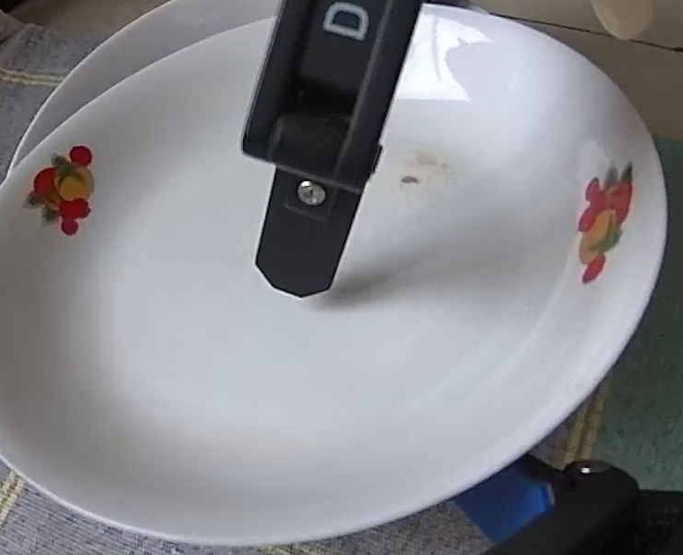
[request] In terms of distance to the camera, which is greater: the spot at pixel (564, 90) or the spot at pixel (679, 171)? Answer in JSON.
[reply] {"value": "spot at pixel (679, 171)"}
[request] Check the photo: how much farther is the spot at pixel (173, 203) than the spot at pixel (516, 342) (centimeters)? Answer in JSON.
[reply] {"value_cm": 4.8}
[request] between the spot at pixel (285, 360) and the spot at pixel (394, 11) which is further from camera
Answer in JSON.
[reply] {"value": "spot at pixel (285, 360)"}
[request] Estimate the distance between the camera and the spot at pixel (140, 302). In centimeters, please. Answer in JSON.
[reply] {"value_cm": 17.3}
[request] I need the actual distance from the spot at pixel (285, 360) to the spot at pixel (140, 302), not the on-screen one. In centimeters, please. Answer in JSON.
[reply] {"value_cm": 4.2}
